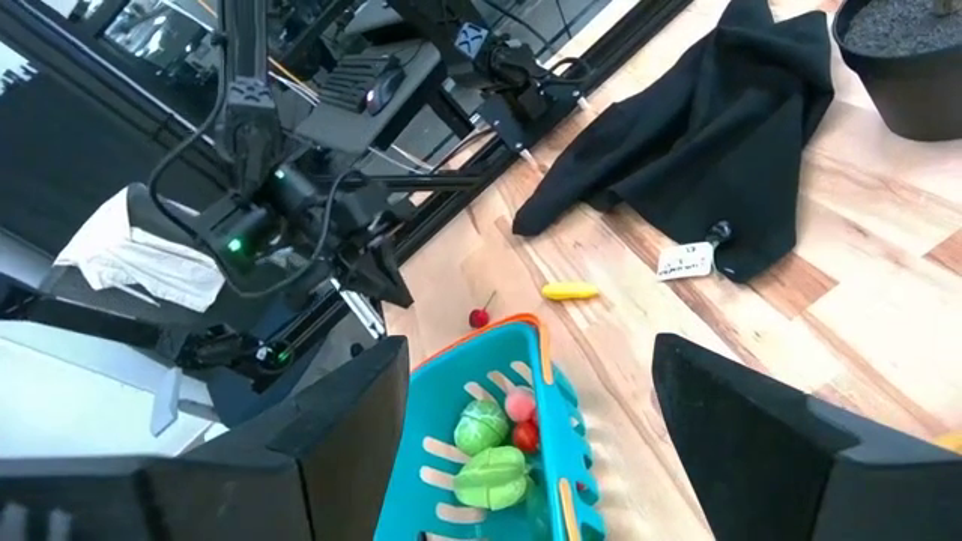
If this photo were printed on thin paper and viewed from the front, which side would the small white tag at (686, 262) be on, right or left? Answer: Right.
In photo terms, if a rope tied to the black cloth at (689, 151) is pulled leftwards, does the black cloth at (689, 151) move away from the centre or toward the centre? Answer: Toward the centre.
